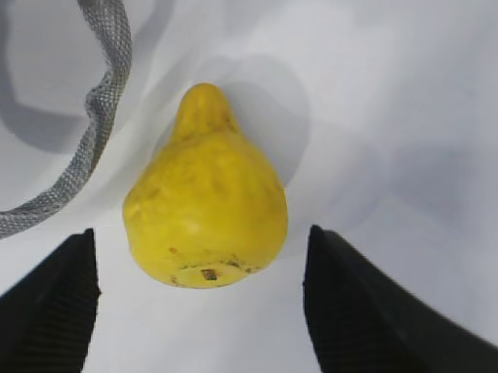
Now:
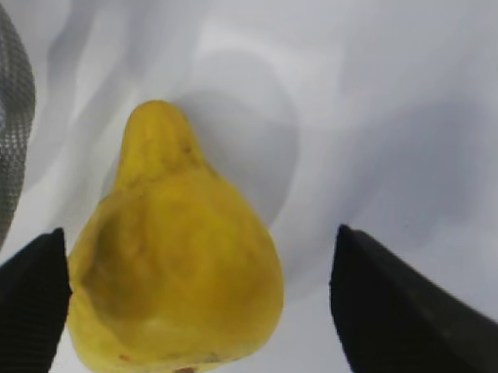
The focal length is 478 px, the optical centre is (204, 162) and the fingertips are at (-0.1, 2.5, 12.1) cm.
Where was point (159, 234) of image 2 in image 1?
[206, 167]
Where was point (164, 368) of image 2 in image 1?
[198, 265]
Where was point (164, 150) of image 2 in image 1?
[210, 117]
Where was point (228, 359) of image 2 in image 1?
[244, 267]
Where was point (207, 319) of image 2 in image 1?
[234, 228]
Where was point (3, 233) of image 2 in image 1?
[95, 163]
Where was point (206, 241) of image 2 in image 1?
[238, 175]
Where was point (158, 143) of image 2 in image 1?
[206, 112]
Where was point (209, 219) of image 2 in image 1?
[241, 162]
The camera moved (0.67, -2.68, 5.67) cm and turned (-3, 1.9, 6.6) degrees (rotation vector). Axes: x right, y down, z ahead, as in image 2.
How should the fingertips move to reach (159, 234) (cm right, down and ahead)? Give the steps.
Same point in image 1: (206, 167)
Lens distortion: small
Corrected for the turn = (206, 167) rotated by (3, -1.9, -6.6) degrees = (189, 143)
Disparity in y = 143 - 234 = -91 px
Pixels from centre = 143 - 162 = -19 px
Depth = (focal length × move down - pixels from centre × move ahead) / disparity = (478 × (-2.68) - (-19) × 5.67) / (-91) = (-1281.04 - (-107.73)) / (-91) = -1173.31 / (-91) = 12.9 cm
Right of the camera = (x - centre x) × depth / focal length = (159 - 204) × 12.9 / 478 = -1.2 cm
Down from the camera = (y - centre y) × depth / focal length = (234 - 162) × 12.9 / 478 = 1.9 cm
Offset = (right, down, depth) - fingertips = (-1.2, 1.9, 12.9) - (-0.1, 2.5, 12.1) = (-1.1, -0.6, 0.8) cm
Between the fingers? maybe
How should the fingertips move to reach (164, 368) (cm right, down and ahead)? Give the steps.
Same point in image 1: (198, 265)
Lens distortion: small
Corrected for the turn = (198, 265) rotated by (3, -1.9, -6.6) degrees = (193, 240)
Disparity in y = 240 - 368 = -128 px
Pixels from centre = 240 - 162 = 78 px
Depth = (focal length × move down - pixels from centre × move ahead) / disparity = (478 × (-2.68) - 78 × 5.67) / (-128) = (-1281.04 - 442.26) / (-128) = -1723.3 / (-128) = 13.5 cm
Right of the camera = (x - centre x) × depth / focal length = (164 - 204) × 13.5 / 478 = -1.1 cm
Down from the camera = (y - centre y) × depth / focal length = (368 - 162) × 13.5 / 478 = 5.8 cm
Offset = (right, down, depth) - fingertips = (-1.1, 5.8, 13.5) - (-0.1, 2.5, 12.1) = (-1.0, 3.3, 1.4) cm
Between the fingers? no
